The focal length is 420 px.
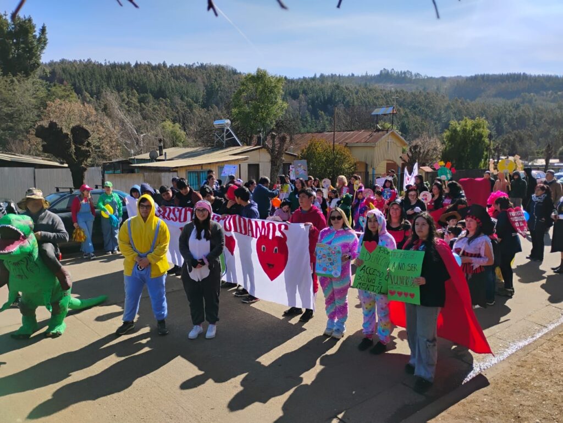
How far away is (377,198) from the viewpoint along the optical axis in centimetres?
1018

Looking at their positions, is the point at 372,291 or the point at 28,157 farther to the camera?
the point at 28,157

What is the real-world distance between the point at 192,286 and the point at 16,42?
28921mm

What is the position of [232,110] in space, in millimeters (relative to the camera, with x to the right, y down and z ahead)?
(-4449, -9224, 38844)

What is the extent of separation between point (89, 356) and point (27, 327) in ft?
3.76

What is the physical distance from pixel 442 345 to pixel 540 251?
5.96m

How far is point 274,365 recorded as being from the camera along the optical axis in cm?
477

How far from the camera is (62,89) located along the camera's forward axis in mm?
47625

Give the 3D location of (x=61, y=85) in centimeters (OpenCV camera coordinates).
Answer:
(-2575, -1469, 4969)

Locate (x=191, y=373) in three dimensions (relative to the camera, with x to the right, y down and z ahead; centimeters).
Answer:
(-97, 174, 456)

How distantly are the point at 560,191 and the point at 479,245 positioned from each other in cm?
873

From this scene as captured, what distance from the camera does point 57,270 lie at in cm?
542

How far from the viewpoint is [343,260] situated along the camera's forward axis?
5.12 metres

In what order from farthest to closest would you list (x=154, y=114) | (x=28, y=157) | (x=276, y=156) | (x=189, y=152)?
(x=154, y=114) > (x=189, y=152) > (x=276, y=156) > (x=28, y=157)

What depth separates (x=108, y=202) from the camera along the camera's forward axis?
10500 millimetres

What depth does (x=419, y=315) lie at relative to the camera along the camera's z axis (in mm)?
4262

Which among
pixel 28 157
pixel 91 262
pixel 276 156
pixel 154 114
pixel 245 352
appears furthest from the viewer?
pixel 154 114

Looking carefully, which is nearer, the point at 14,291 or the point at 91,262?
the point at 14,291

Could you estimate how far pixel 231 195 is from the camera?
728 cm

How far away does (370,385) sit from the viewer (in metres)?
4.29

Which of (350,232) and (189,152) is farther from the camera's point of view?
(189,152)

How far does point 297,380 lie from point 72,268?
21.8 feet

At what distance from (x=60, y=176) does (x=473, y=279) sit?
2077 cm
